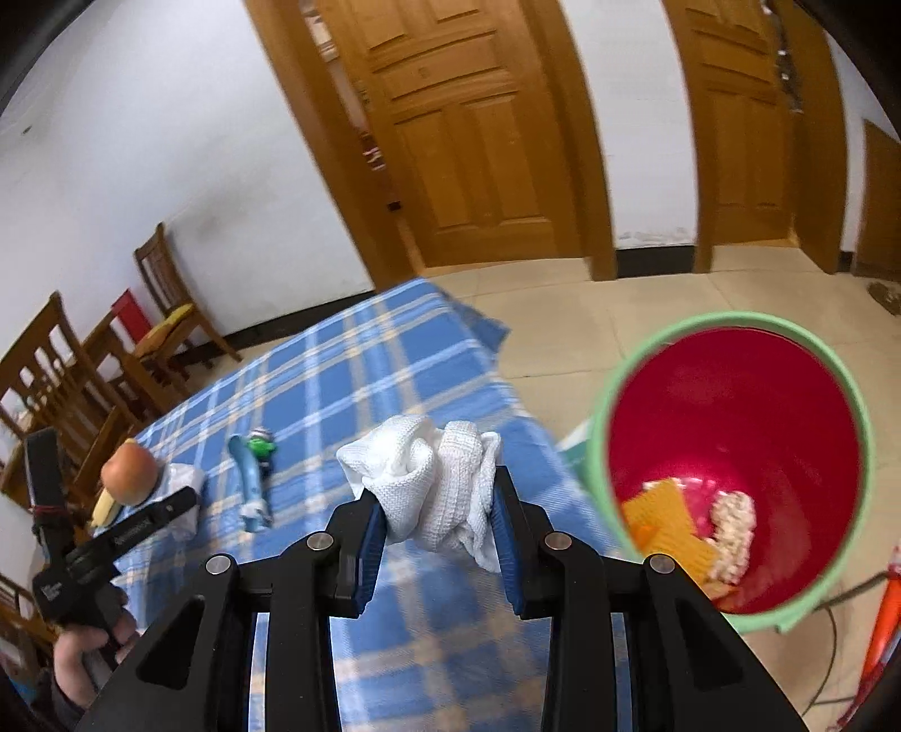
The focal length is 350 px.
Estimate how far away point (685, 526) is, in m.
0.28
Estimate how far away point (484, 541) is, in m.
0.11
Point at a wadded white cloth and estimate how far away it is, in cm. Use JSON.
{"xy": [429, 478], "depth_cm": 10.1}
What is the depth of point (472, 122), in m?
1.07
